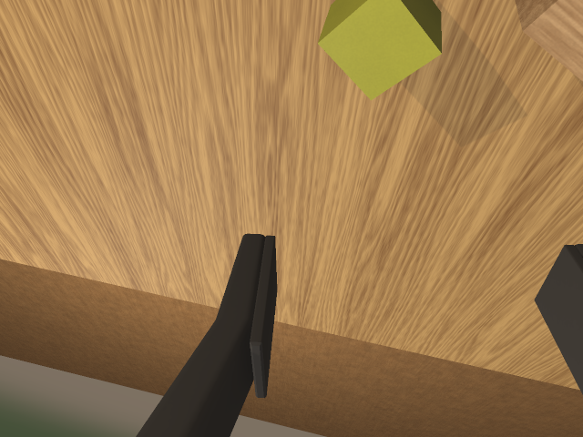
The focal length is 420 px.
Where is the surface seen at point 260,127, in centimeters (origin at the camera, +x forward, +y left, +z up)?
(21.5, 1.6, 4.7)

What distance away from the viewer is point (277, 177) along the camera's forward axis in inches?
9.49

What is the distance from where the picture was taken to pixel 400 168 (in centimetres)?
21.6

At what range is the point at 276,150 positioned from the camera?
0.225 metres

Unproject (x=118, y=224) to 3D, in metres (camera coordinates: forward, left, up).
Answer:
(0.320, 0.132, -0.005)

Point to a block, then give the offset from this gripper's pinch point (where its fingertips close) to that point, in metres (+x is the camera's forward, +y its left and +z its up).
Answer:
[382, 40], offset (0.027, 0.002, 0.071)

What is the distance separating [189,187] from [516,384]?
2.455 metres

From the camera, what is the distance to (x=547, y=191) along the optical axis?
0.680 feet

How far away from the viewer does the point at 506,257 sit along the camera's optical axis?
9.93 inches

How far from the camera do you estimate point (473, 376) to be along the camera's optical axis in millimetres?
2226

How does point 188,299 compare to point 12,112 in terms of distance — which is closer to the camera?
point 12,112

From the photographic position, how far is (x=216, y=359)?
0.254 feet

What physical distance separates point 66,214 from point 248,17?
233 mm

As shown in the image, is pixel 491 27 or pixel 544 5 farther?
pixel 491 27

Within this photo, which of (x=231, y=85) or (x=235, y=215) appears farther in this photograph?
(x=235, y=215)

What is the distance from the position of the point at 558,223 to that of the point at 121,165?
0.254 metres

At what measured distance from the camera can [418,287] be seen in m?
0.298

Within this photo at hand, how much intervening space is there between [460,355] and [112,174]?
31.8 cm
